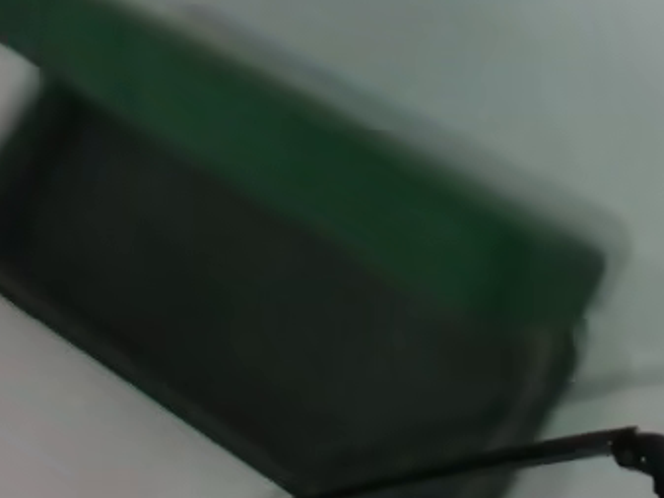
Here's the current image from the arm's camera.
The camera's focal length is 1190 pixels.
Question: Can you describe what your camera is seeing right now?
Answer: A large, blurry object with a dark green band along its upper side and a blackish area below it fills much of the view, tilted diagonally. Behind it is a plain pale grey background. A thin black piece reaches in from the lower right corner.

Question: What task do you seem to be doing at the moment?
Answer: The task isn't clear from this view, though a dark green and black object is very close to the camera.

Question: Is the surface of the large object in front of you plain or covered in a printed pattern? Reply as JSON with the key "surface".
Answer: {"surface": "plain"}

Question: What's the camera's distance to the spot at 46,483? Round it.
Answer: Roughly 33 centimetres.

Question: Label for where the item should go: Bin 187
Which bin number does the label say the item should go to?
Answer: Bin 187

